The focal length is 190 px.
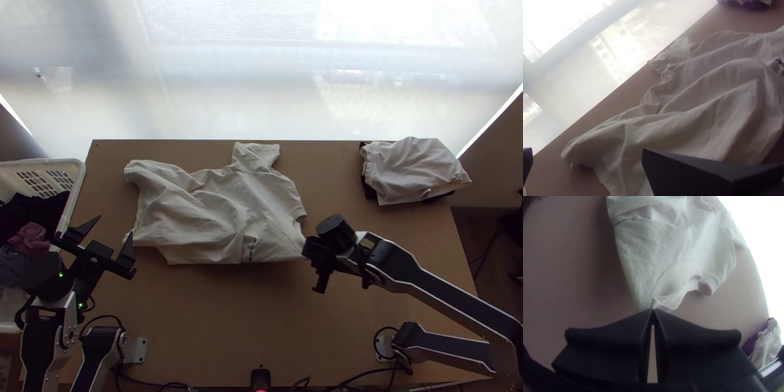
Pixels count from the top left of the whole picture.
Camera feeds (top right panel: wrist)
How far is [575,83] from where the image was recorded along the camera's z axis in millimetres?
648

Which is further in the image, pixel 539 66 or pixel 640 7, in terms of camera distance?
pixel 640 7

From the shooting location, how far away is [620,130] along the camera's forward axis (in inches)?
14.39

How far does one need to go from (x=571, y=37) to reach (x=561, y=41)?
39 millimetres

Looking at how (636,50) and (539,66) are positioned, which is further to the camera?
(636,50)

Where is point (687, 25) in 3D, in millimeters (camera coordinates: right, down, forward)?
(179, -325, 839)

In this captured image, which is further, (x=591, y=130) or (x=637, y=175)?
(x=591, y=130)

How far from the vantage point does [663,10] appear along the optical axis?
76.2 centimetres

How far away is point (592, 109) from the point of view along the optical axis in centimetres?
56.2

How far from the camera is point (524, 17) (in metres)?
0.473

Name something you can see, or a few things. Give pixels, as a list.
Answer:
- white t-shirt [710,102]

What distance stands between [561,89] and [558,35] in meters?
0.197

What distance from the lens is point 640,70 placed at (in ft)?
2.002

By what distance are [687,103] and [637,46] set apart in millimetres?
435

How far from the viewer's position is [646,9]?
716mm

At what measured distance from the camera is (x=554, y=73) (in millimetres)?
593

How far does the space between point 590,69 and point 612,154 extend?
39.8cm

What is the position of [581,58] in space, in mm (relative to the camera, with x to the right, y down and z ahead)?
(-250, -143, 631)
